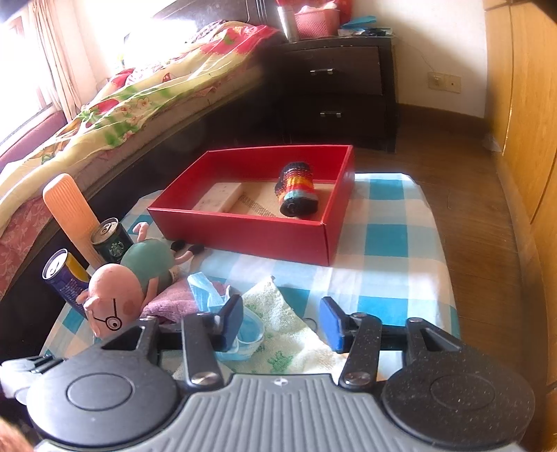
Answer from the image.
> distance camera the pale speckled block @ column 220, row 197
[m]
around 0.43 metres
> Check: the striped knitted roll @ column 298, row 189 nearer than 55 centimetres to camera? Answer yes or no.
yes
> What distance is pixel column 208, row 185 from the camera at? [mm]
around 482 millimetres
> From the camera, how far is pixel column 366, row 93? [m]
around 0.82 metres
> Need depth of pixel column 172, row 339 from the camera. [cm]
around 8 centimetres
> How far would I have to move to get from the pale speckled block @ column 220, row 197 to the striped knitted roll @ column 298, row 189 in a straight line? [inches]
around 6 inches
